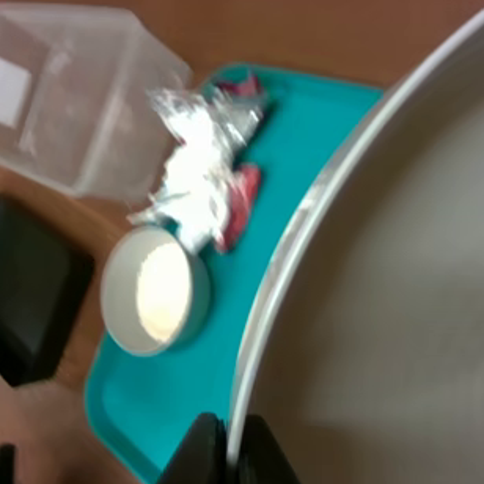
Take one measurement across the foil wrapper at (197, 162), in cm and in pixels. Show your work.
True size ≈ 14.3 cm
Opposite edges: (183, 246), (210, 89)
Size in the image = √((210 − 183)² + (246 − 89)²) = 159 px
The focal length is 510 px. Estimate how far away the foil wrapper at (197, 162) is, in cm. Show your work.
Depth = focal length × true size / size in the image = 510 × 14.3 / 159 = 45.9 cm
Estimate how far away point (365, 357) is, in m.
0.120
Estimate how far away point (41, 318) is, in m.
0.650
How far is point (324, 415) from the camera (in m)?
0.119
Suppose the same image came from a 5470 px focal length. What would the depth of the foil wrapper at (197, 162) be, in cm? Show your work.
Depth = focal length × true size / size in the image = 5470 × 14.3 / 159 = 492.0 cm
